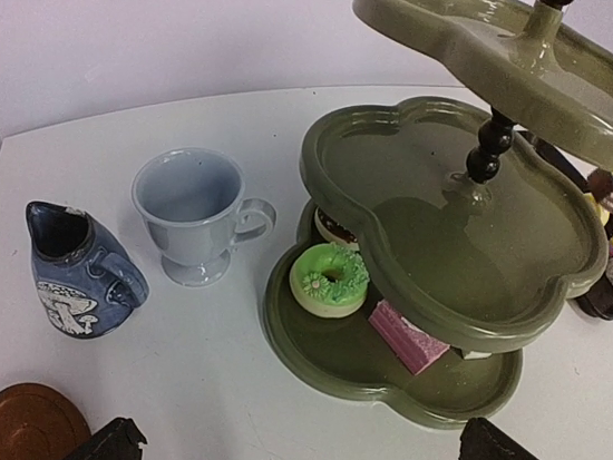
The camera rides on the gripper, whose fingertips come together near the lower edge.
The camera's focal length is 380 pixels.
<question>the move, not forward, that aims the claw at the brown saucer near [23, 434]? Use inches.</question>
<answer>8.4 left and 5.2 down</answer>
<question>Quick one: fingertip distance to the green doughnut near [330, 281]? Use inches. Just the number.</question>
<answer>9.2</answer>
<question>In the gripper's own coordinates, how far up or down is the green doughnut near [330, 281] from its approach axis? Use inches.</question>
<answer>3.0 down</answer>
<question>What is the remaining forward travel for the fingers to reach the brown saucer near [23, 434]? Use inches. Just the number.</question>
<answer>2.7</answer>
